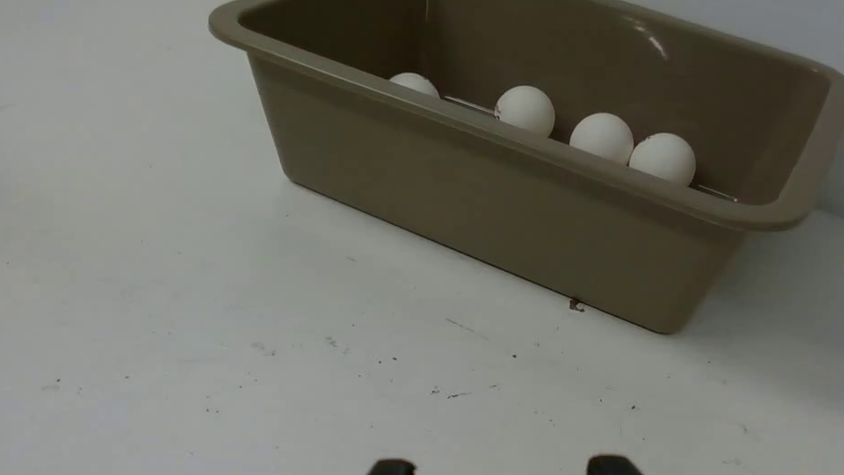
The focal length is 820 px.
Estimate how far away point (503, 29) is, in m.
0.561
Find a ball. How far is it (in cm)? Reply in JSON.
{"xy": [602, 135], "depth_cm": 50.5}
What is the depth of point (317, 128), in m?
0.432
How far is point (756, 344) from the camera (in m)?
0.426
